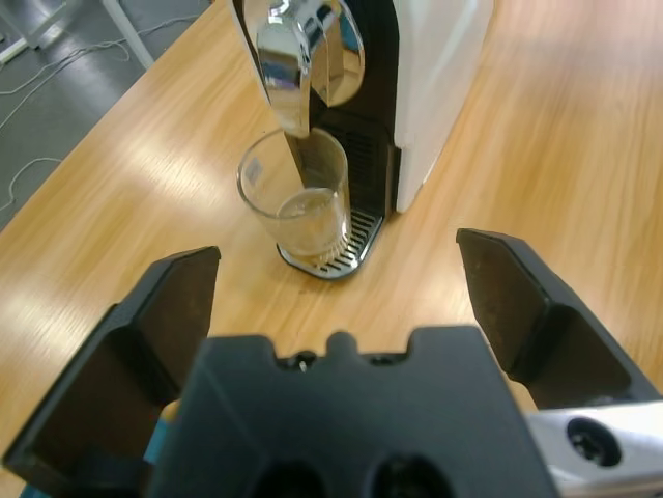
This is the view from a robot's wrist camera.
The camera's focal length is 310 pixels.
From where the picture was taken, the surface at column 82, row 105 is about 162.5 cm away.
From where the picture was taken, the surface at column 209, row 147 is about 36.2 cm away.
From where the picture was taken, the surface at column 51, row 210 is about 35.6 cm away.
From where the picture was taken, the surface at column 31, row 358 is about 28.9 cm away.
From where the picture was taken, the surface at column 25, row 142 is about 157.5 cm away.
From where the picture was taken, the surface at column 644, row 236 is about 26.5 cm away.
